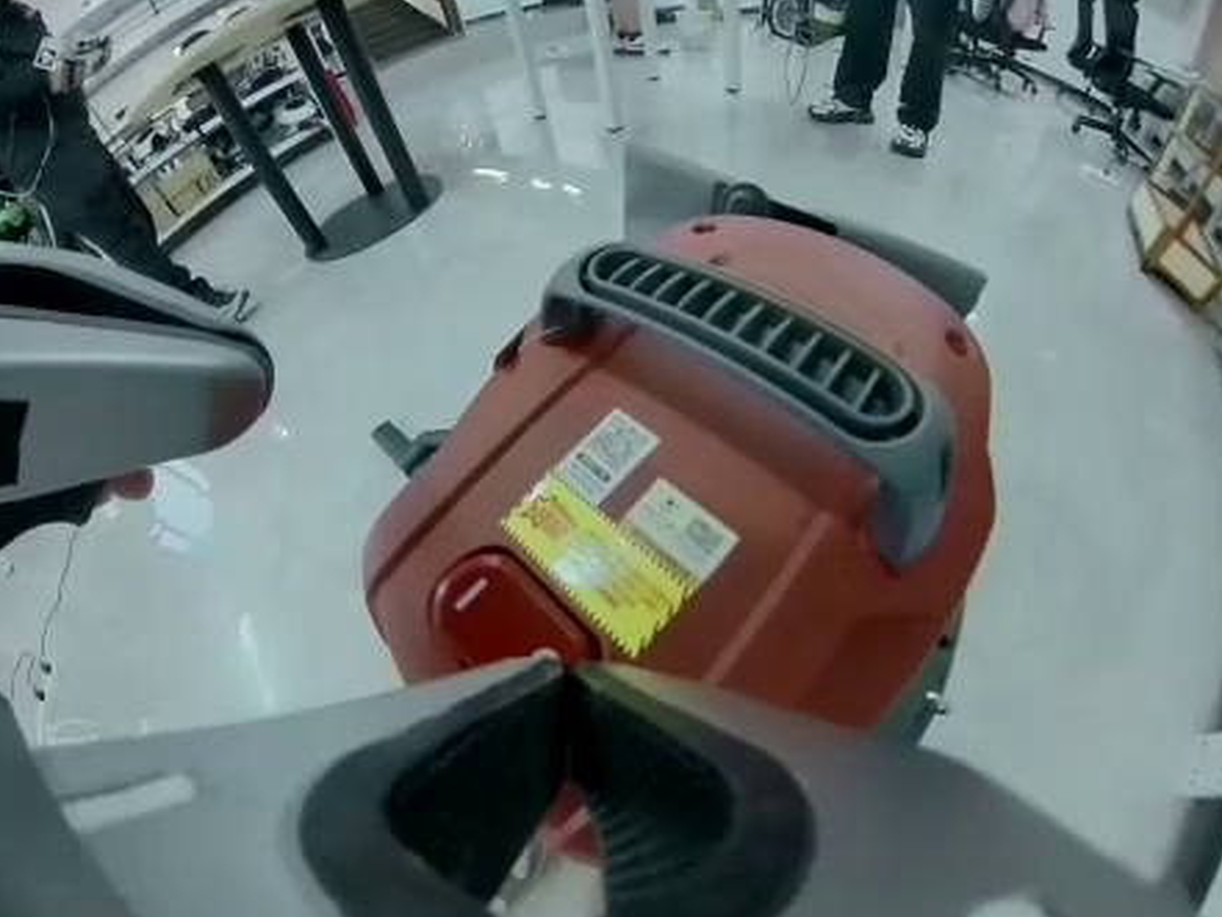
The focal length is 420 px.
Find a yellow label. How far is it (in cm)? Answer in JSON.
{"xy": [588, 558], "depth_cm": 12.2}
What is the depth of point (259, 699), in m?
0.524
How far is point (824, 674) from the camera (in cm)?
9.8
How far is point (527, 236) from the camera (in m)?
1.022
